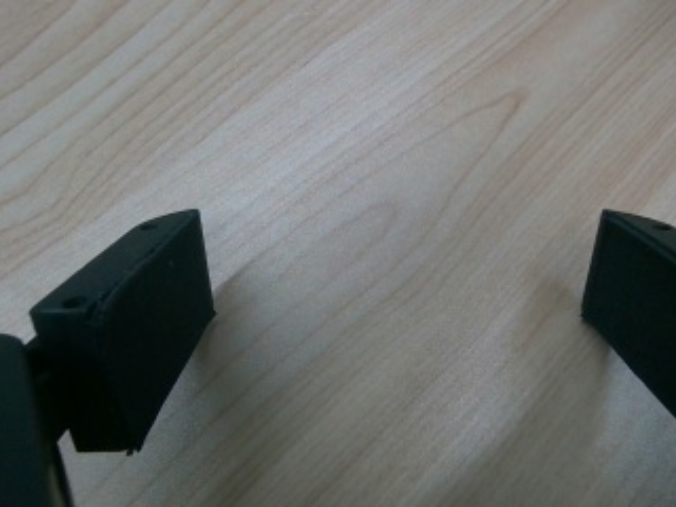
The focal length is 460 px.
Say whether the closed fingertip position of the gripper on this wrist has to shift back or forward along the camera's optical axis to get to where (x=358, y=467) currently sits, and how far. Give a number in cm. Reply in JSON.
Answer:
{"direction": "back", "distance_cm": 2.0}

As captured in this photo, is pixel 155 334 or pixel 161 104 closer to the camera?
pixel 155 334

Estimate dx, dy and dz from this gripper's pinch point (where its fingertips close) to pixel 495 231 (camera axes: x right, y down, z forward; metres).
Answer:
(0.025, -0.001, -0.002)

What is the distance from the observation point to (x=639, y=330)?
2.93 inches

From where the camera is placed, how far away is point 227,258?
0.11m

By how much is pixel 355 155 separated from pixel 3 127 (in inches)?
3.61

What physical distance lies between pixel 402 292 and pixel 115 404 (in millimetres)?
59

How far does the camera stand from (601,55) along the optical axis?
0.410 feet

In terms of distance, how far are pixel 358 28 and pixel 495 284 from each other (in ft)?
0.28

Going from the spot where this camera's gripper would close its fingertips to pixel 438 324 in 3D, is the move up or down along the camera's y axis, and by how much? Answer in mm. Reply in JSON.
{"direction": "down", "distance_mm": 20}

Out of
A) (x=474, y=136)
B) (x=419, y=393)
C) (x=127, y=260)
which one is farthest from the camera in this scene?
(x=474, y=136)

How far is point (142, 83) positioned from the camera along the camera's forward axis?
0.420 feet

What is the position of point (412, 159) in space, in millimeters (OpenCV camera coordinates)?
(19, -24, 114)

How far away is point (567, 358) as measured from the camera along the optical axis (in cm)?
9.2

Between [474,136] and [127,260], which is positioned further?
[474,136]

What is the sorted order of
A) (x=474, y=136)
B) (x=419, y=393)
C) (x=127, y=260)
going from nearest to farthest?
(x=127, y=260)
(x=419, y=393)
(x=474, y=136)

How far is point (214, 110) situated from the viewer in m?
0.12

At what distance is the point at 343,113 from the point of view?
0.396 ft

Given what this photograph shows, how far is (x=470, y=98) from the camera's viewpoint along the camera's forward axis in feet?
0.40

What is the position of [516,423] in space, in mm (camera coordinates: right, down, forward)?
(35, 34, 88)

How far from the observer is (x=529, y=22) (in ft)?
0.43

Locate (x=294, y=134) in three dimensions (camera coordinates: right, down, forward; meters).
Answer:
(-0.011, -0.031, 0.119)

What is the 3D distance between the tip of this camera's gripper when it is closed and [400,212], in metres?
0.006

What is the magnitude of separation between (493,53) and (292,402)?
0.352 feet

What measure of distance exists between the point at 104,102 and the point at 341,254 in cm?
7.8

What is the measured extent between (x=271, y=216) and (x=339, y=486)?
2.35 inches
